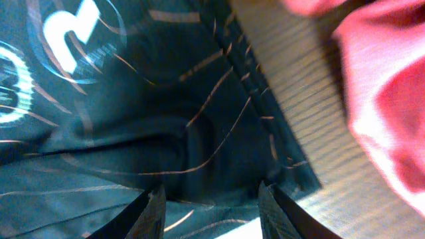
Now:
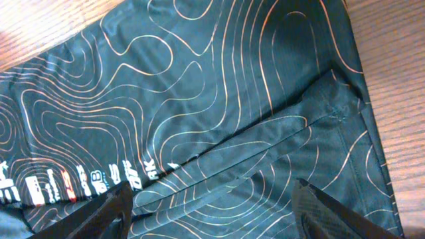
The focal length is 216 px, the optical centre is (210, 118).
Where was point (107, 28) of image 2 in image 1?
out of view
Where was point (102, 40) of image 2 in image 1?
out of view
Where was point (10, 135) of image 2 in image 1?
out of view
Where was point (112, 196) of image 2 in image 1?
on the gripper
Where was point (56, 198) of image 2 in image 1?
out of view
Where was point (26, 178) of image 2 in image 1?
out of view
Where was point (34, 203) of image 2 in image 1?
out of view
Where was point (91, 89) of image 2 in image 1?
out of view
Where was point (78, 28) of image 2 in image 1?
out of view
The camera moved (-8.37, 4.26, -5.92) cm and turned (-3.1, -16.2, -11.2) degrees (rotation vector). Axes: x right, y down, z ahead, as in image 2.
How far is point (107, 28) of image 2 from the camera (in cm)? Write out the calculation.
Match in image 1: out of view, so can't triangulate
Depth ~ 23.2 cm
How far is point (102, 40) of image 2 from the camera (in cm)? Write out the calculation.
Match in image 1: out of view, so can't triangulate
Depth ~ 23.7 cm
